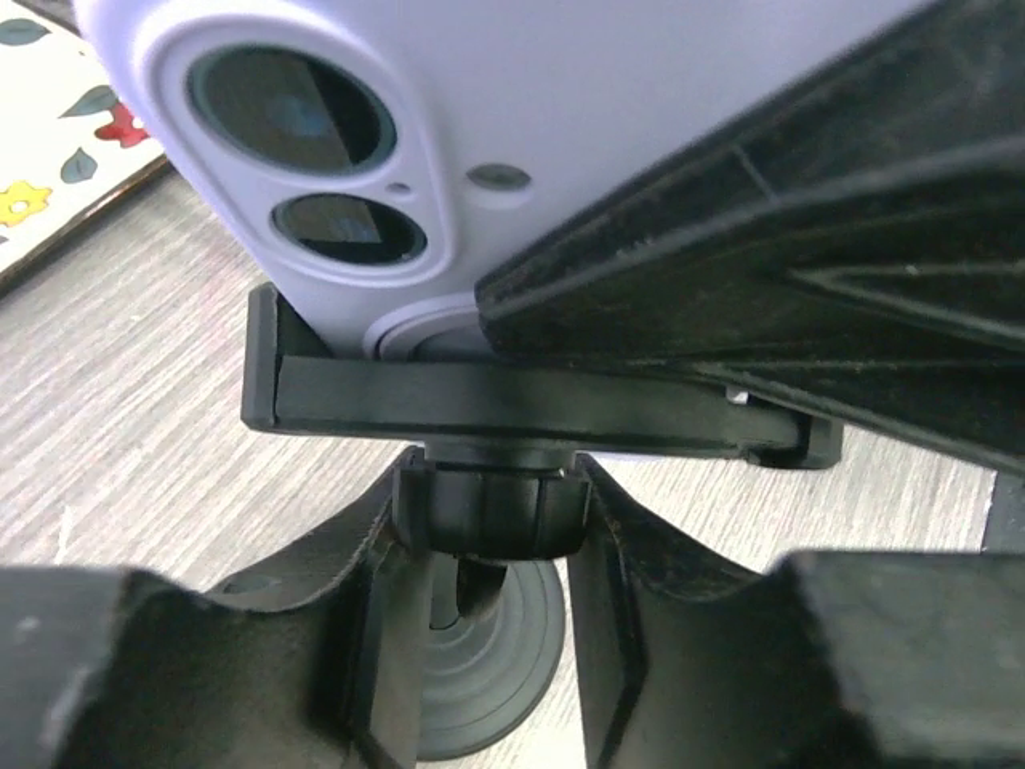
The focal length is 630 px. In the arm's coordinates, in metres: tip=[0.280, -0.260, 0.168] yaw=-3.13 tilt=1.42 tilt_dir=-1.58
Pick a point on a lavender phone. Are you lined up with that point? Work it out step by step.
Lavender phone: pixel (481, 128)
Going straight down, the gripper lands at: (453, 603)
Offset right in the image ~ -0.015 m (measured in the arm's xy plane; from this camera angle, the point appears right of the landing spot)
Offset up in the image ~ -0.016 m (measured in the arm's xy plane; from this camera angle, the point appears above the landing spot)
Image right, in the arm's axes = (cos(yaw), sin(yaw)) = (cos(-3.13), sin(-3.13)) = (-1.000, -0.012)
Image up, in the arm's axes = (-sin(yaw), cos(yaw)) = (0.012, -1.000)
Move = offset right * image right + offset up * image up = -0.015 * (-1.000, -0.012) + (-0.016) * (0.012, -1.000) = (0.015, 0.016) m
Target = tip + move = (0.280, -0.260) + (0.015, 0.016) = (0.295, -0.244) m
Distance to move = sqrt(0.015**2 + 0.016**2) = 0.022 m
Lined up (within 0.02 m)? 0.022 >= 0.02, so no
